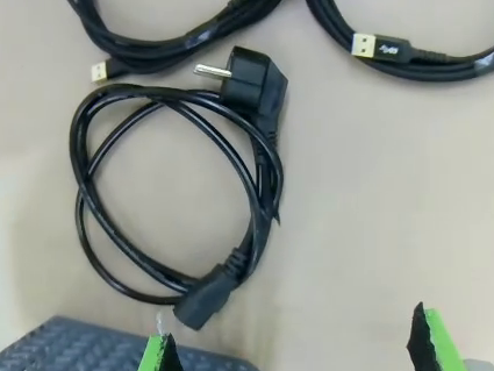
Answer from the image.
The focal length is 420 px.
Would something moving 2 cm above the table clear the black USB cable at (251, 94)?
Nope.
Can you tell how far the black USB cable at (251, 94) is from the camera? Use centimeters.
Around 22.5 cm.
